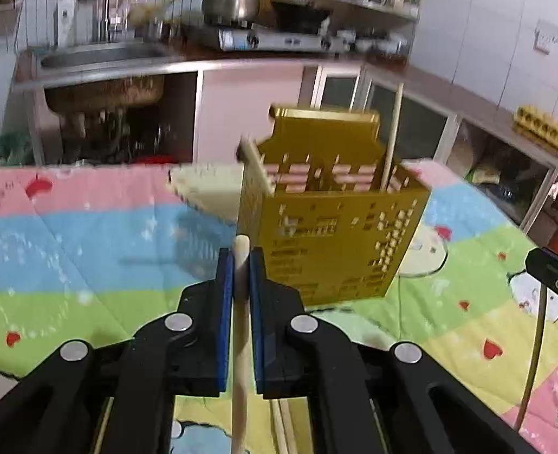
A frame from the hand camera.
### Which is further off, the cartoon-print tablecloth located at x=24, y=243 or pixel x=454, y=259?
pixel x=454, y=259

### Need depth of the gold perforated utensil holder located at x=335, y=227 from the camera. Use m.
0.260

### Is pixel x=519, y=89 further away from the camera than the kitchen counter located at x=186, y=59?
Yes

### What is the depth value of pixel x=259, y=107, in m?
1.312

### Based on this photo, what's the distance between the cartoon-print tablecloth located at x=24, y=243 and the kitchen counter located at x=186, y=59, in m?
0.916

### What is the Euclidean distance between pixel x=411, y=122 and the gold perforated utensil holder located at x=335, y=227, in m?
1.393

